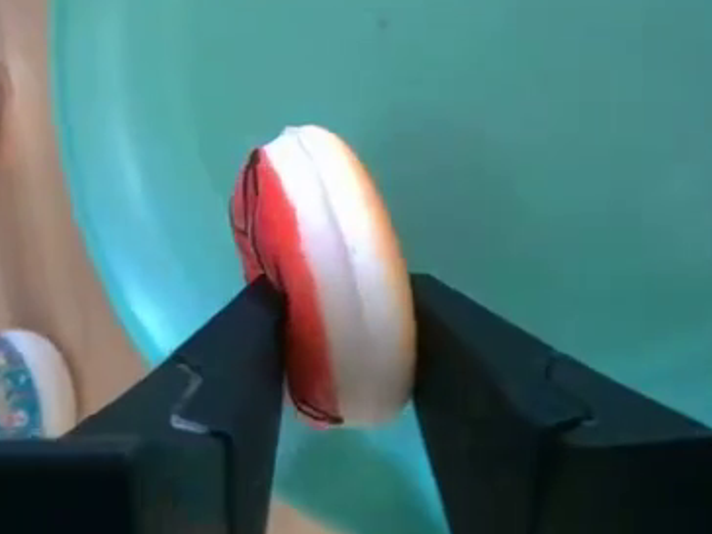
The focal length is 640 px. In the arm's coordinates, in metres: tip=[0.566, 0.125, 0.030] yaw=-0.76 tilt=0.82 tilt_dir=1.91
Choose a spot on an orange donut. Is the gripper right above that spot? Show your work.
Orange donut: pixel (311, 229)
Going straight down, the gripper lands at: (429, 295)
Error right in the image ≈ 0.007 m (measured parallel to the ground, though from here the point appears left of the landing spot)
Error up in the image ≈ 0.015 m
Image right, in the arm's axes = (cos(yaw), sin(yaw)) = (cos(-0.76), sin(-0.76)) = (0.725, -0.689)
Image up, in the arm's axes = (-sin(yaw), cos(yaw)) = (0.689, 0.725)
Move = error right × image right + error up × image up = 0.007 × (0.725, -0.689) + 0.015 × (0.689, 0.725) = (0.015, 0.006) m
New position = tip + move = (0.566, 0.125) + (0.015, 0.006) = (0.581, 0.131) m
Length of the move = √(0.015² + 0.006²) = 0.016 m
Lined up (within 0.02 m)? 0.016 < 0.02, so yes
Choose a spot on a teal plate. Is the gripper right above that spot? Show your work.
Teal plate: pixel (613, 75)
Going straight down, the gripper lands at: (429, 295)
Error right in the image ≈ 0.033 m
Error up in the image ≈ 0.039 m
Image right, in the arm's axes = (cos(yaw), sin(yaw)) = (cos(-0.76), sin(-0.76)) = (0.725, -0.689)
Image up, in the arm's axes = (-sin(yaw), cos(yaw)) = (0.689, 0.725)
Move = error right × image right + error up × image up = 0.033 × (0.725, -0.689) + 0.039 × (0.689, 0.725) = (0.051, 0.006) m
New position = tip + move = (0.566, 0.125) + (0.051, 0.006) = (0.617, 0.131) m
Length of the move = √(0.051² + 0.006²) = 0.051 m
Lined up (within 0.02 m)? 0.051 ≥ 0.02, so no
